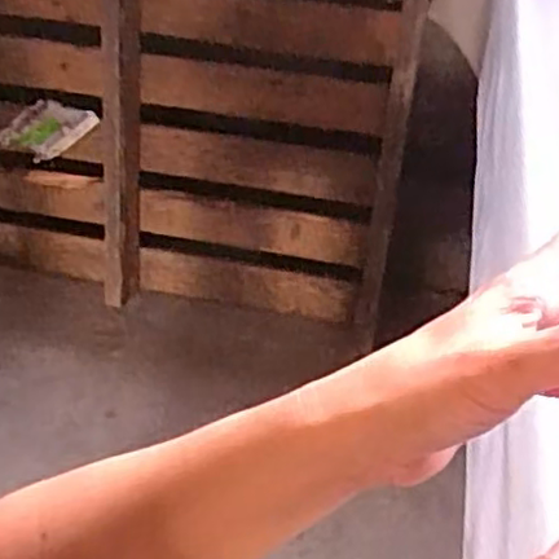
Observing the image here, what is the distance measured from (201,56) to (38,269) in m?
0.559

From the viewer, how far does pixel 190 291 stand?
1539mm

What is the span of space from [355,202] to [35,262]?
0.644 m

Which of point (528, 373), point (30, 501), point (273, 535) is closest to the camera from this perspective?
point (528, 373)

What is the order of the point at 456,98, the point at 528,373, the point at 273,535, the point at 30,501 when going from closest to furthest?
the point at 528,373 < the point at 273,535 < the point at 30,501 < the point at 456,98

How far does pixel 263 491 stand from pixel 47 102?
126.1 centimetres

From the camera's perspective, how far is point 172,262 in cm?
152.7

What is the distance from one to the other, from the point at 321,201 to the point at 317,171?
57 mm

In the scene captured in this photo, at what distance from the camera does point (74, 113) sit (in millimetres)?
1435

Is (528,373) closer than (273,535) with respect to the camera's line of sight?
Yes

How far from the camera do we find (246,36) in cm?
130.9

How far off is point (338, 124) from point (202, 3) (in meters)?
0.299

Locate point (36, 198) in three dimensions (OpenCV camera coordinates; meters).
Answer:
(-0.456, -0.154, 1.521)

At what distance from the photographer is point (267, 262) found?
59.11 inches

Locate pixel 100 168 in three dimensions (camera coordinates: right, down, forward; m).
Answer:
(-0.327, -0.204, 1.474)

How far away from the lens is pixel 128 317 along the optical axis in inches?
60.88

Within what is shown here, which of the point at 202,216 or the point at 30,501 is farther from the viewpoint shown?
the point at 202,216

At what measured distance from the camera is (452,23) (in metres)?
1.202

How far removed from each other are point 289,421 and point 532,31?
29.35 inches

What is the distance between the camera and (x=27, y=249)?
62.40 inches

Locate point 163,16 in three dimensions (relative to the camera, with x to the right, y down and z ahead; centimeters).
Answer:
(-19.0, -43.3, 131.1)

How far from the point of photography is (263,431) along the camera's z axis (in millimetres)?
299
